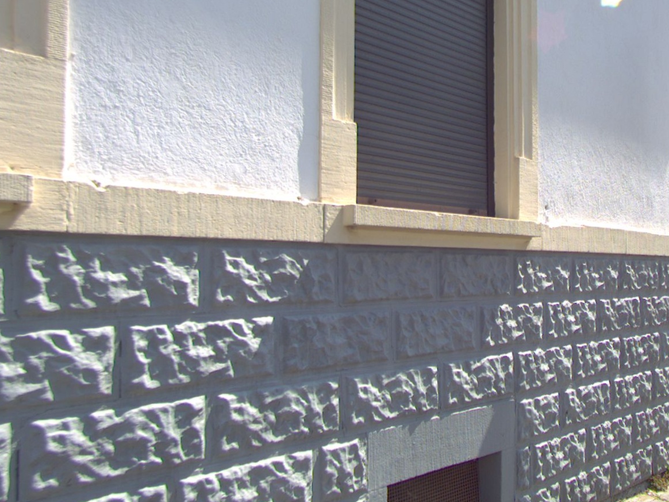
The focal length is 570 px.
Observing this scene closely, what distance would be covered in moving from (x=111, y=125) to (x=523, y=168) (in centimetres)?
193

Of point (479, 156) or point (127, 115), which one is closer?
point (127, 115)

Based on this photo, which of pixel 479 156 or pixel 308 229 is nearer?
pixel 308 229

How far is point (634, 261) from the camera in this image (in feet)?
11.1

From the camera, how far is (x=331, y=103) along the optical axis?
220cm

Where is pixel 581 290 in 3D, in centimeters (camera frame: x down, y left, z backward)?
(21, -139, -305)

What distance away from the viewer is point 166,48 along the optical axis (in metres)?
1.90

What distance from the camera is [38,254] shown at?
5.42ft

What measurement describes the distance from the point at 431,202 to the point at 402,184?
0.20 m

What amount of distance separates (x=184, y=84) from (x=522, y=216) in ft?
5.73

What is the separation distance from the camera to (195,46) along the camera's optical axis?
194 centimetres

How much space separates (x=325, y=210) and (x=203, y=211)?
1.52 feet

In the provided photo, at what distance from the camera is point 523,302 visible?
2762 mm

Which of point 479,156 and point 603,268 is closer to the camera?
point 479,156

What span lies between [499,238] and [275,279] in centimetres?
121

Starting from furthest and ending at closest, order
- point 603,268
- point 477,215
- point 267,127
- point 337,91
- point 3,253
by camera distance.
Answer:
point 603,268, point 477,215, point 337,91, point 267,127, point 3,253

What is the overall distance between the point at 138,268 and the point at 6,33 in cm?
70

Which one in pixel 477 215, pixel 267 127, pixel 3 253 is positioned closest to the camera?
pixel 3 253

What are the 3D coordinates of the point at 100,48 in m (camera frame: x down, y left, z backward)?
(-0.58, 0.69, -1.81)

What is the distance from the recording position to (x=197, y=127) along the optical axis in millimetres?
1982

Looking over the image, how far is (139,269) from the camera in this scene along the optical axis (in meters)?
1.79

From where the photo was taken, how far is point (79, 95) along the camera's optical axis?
1.78 m

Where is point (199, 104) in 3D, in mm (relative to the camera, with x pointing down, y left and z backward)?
(-469, 441, -1978)
